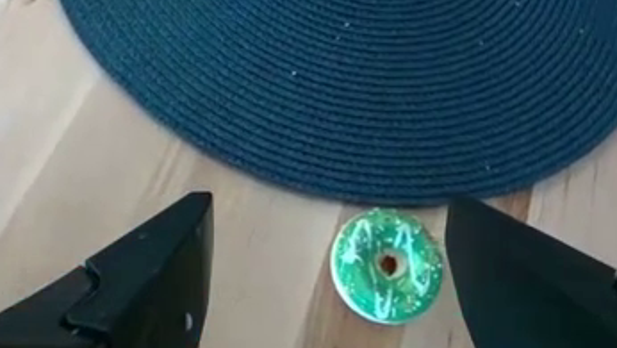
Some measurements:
Input: What's the length of the vector from the spot at (150, 200) to the spot at (341, 284)? Measure in centimeters. Tell me briefly.
Output: Best guess: 9.3 cm.
Input: Say the depth of the spot at (230, 132). Measure in centimeters. Tell me briefly.
Output: Close to 27.8 cm.
Input: How far does the camera sit from the spot at (270, 72)? Measure in centimeters. Answer in a sentence.
Output: It's roughly 29.3 cm from the lens.
Input: What depth would a depth sensor at the camera report for the spot at (304, 288)? Measure in centimeters. Tell me briefly.
Output: Maybe 26.0 cm.
Input: Farther one, the spot at (341, 284) or the spot at (541, 172)? Answer in a sentence.
Output: That would be the spot at (541, 172).
Input: Could you estimate how far the spot at (393, 293) is from the camera? Measure in centimeters. Answer in a sentence.
Output: I'd say 24.8 cm.
Input: At what distance from the camera does the spot at (150, 200) appear? Measure in centimeters. Answer in a sentence.
Output: The spot at (150, 200) sits about 26.2 cm away.
Input: So how far is the spot at (393, 293) from the spot at (270, 72)? Measure in centimeters. Tell me briefly.
Output: Around 12.4 cm, point to point.
